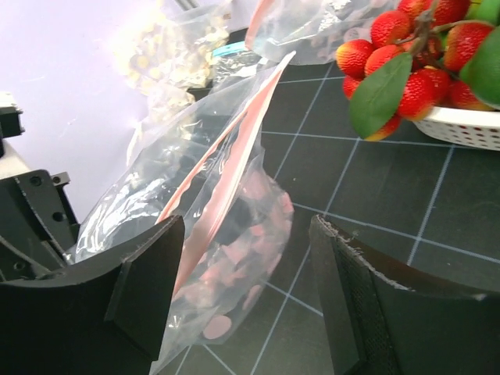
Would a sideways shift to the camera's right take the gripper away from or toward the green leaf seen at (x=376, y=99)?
toward
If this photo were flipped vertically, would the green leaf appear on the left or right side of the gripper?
right
